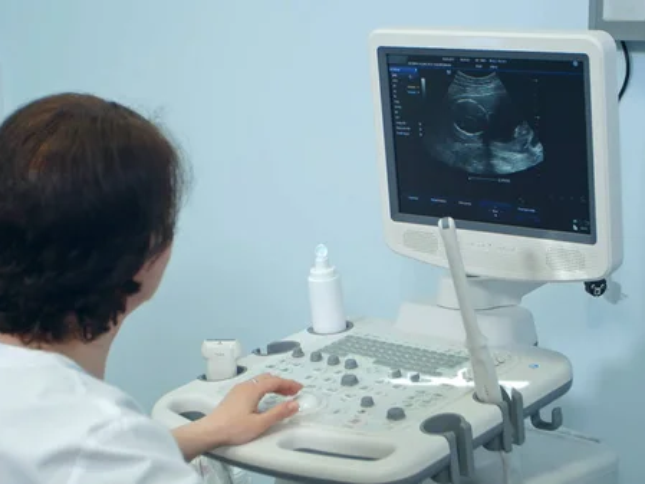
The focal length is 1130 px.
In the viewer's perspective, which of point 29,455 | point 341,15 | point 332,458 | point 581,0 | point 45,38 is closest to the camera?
point 29,455

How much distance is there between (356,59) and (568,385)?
801mm

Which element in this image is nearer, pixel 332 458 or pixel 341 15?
pixel 332 458

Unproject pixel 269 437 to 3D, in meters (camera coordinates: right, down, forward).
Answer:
(-0.06, 0.22, 1.30)

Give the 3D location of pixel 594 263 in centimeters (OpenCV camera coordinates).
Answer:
(33, 3, 139)

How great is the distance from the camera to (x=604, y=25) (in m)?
1.63

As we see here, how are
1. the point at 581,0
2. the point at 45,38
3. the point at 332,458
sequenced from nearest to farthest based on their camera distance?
the point at 332,458, the point at 581,0, the point at 45,38

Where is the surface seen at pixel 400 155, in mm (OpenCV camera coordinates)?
(106, -118, 1549)

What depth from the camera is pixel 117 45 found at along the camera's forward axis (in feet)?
8.04

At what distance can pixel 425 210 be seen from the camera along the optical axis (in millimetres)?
1548

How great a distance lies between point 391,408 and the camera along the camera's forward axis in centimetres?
133

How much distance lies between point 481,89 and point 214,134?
955mm

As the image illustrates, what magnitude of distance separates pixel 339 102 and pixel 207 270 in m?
0.50

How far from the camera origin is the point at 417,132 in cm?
152

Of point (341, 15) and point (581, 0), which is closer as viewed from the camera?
point (581, 0)

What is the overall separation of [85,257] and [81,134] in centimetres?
12

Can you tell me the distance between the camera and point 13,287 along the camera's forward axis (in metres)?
1.09

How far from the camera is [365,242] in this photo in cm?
206

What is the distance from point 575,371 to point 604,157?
0.57m

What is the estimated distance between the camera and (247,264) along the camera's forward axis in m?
2.27

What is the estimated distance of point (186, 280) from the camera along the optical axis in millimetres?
2397

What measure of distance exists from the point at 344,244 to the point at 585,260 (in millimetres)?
752

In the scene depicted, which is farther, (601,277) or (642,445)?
(642,445)
